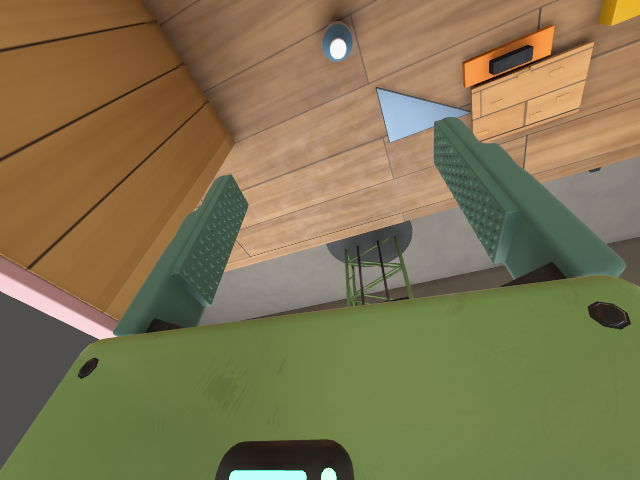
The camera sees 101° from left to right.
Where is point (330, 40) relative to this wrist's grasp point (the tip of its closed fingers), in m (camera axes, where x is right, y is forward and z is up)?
(0.013, 0.328, 0.314)

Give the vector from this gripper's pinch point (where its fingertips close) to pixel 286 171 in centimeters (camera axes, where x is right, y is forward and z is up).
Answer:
(-10.0, 61.1, 15.6)

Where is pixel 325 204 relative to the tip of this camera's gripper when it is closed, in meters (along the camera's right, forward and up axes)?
(0.012, 0.686, 0.072)

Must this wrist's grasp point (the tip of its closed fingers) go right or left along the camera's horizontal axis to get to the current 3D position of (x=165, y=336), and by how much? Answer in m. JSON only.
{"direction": "left", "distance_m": 0.039}

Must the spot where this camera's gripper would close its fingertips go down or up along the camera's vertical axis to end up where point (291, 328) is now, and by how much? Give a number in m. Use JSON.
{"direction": "down", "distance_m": 0.055}

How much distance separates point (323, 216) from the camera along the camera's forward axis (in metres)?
0.860

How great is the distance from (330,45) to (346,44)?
0.151 ft

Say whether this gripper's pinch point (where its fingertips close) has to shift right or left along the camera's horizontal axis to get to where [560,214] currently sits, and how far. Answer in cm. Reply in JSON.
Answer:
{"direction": "right", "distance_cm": 5.5}

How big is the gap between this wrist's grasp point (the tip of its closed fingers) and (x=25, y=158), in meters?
0.341

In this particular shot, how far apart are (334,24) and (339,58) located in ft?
0.258

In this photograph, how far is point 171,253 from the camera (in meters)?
0.103

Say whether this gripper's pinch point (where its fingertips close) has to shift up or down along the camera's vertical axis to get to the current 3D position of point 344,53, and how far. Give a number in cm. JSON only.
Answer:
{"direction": "up", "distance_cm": 27.8}

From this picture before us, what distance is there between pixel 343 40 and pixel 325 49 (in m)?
0.058

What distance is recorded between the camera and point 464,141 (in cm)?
10.3

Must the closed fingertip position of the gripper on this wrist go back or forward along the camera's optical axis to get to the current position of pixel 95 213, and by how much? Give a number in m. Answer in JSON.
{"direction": "forward", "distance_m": 0.184}

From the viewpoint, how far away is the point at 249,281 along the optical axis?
225.8 centimetres

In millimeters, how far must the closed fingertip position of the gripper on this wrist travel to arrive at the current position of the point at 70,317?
332

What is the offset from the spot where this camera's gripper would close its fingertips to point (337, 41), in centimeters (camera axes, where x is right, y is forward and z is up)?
(2.4, 29.9, 29.0)

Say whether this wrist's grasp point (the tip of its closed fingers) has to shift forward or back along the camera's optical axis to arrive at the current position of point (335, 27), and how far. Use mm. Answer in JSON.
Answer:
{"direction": "forward", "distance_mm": 329}

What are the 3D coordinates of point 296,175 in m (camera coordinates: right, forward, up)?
(-0.067, 0.760, 0.184)
